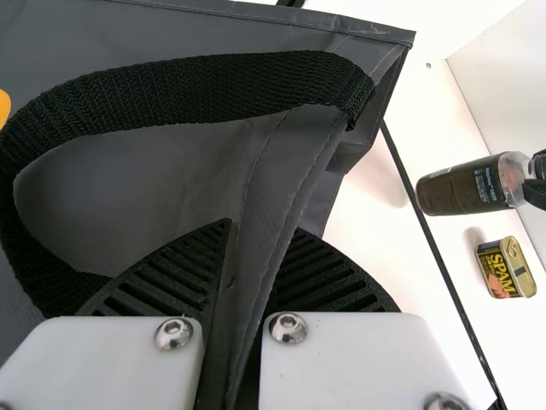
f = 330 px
For this image, determine the depth of the spot at [468, 57]. Roughly is fine.
700 mm

For this image, determine the depth of the spot at [26, 184]. Roughly is fine.
166 mm

For this image, determine the depth of the spot at [374, 182]. Roughly is fine.
508 mm

